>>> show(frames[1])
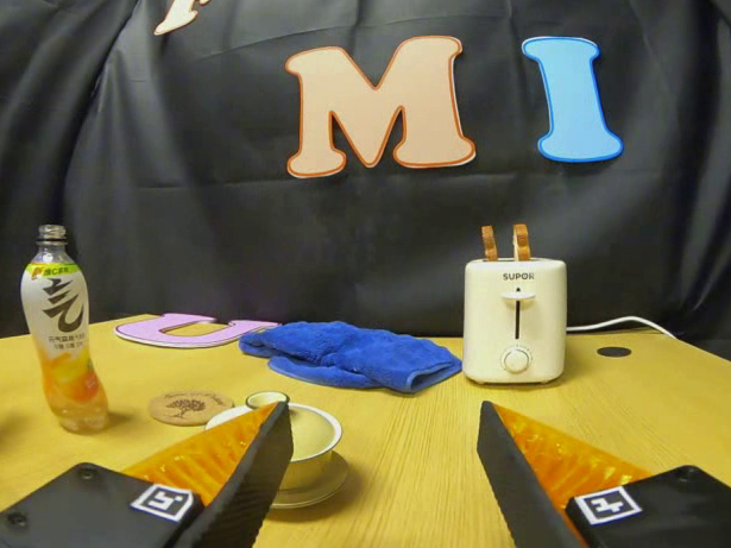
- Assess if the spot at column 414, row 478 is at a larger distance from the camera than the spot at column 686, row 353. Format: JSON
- {"result": false}
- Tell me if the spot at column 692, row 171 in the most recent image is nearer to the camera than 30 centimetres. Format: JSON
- {"result": false}
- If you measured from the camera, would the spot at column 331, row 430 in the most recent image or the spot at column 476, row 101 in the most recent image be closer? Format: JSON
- {"result": "spot at column 331, row 430 in the most recent image"}
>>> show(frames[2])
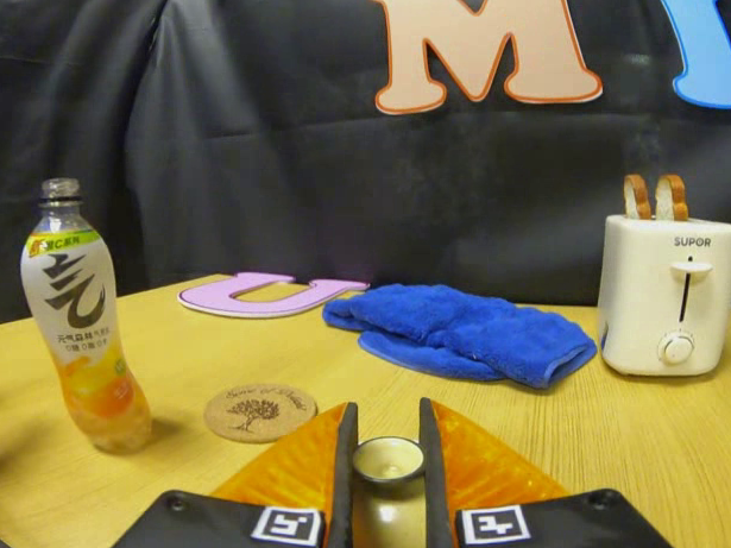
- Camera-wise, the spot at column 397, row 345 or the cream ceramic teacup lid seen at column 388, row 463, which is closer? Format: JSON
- {"result": "cream ceramic teacup lid seen at column 388, row 463"}
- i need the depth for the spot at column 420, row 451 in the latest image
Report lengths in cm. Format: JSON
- {"result_cm": 12}
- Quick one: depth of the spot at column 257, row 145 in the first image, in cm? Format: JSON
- {"result_cm": 80}
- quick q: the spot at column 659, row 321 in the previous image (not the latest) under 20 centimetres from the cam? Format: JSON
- {"result": false}
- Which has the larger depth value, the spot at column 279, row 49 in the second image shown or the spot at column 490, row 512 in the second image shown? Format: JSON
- {"result": "spot at column 279, row 49 in the second image shown"}
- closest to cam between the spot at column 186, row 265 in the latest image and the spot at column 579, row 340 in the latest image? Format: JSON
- {"result": "spot at column 579, row 340 in the latest image"}
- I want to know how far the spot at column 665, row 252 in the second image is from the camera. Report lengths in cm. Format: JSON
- {"result_cm": 27}
